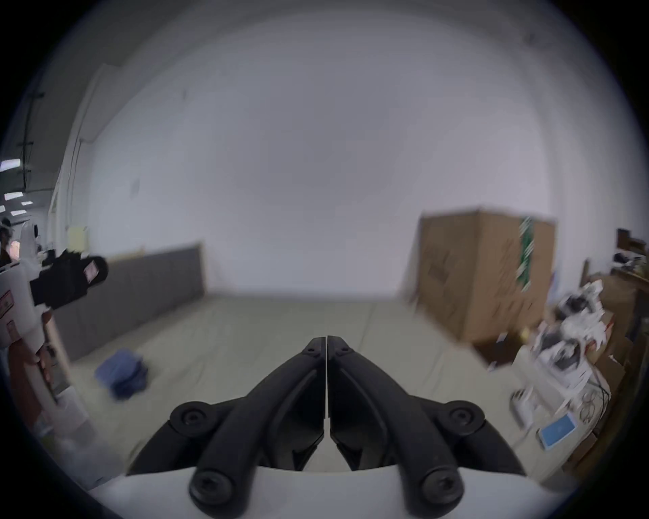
1. What's the depth to pixel 442,113? Give it in millimeters. A rough figure will do. Don't use digits.
eight hundred ninety millimetres
2. Judging from the image, how far is pixel 355,338 from pixel 233,238? Give it in millimeters. A rough figure will do. Don't use digits.
one thousand thirty-three millimetres
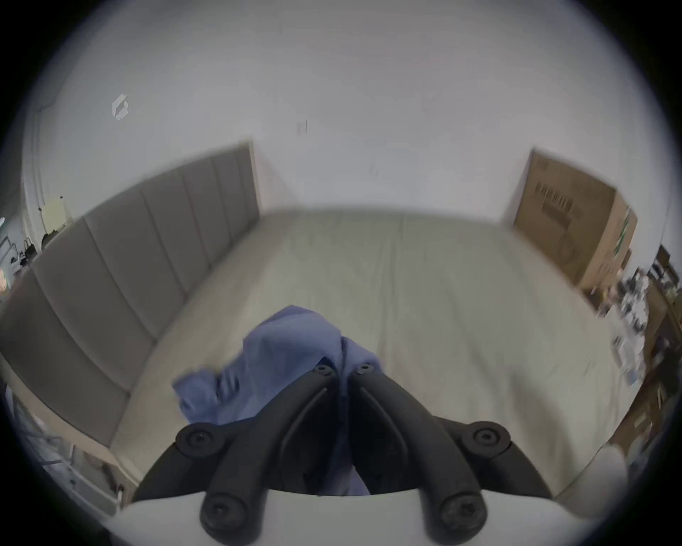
3. What's the depth to pixel 332,287? Give it in millimeters. A rough figure will do. Don't use digits.
five hundred thirty-one millimetres
4. Judging from the image, how far is pixel 418,234 from pixel 332,287? Give it in millimeters. A rough figure will do. Don't use digits.
four hundred seventy-six millimetres
